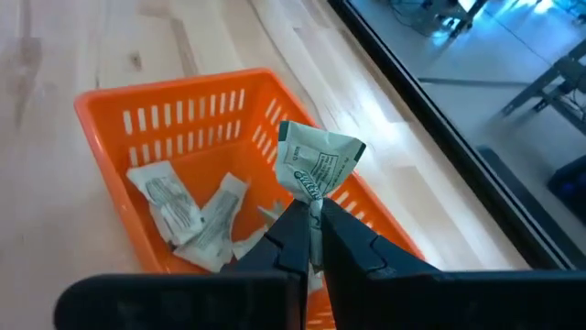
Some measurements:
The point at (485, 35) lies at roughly 354.9 centimeters from the camera.
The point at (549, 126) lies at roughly 256.4 centimeters from the camera.
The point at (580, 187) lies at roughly 179.9 centimeters from the camera.
